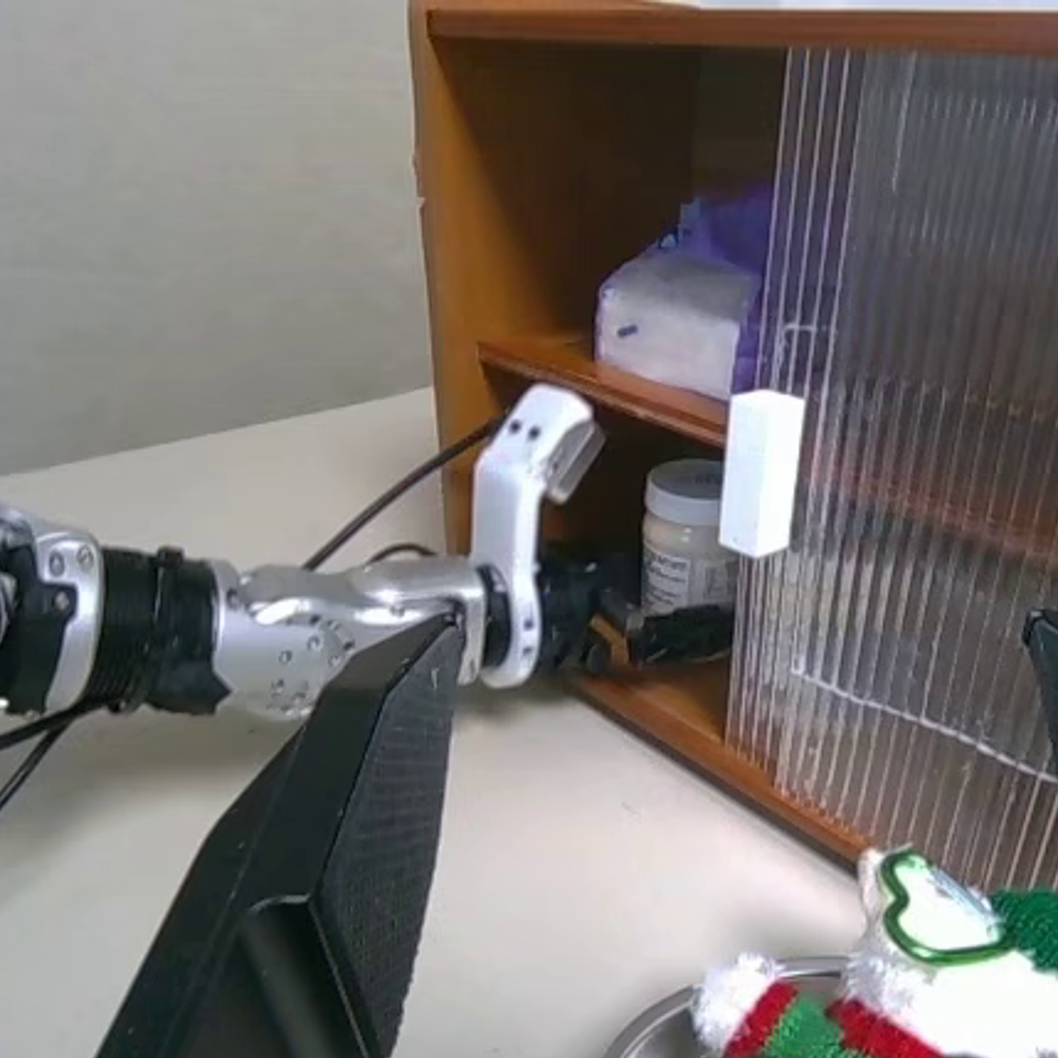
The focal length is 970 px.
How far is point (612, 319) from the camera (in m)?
0.413
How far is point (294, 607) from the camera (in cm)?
35.1
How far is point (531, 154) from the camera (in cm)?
43.1
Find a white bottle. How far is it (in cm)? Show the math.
Pixel: (689, 573)
Edge pixels: (689, 459), (689, 605)
Apparent size = 605 - 459 = 146 px
Physical size ~ 6.5 cm
Distance = focal length * physical size / apparent size = 970 * 6.5 / 146 = 43.2 cm
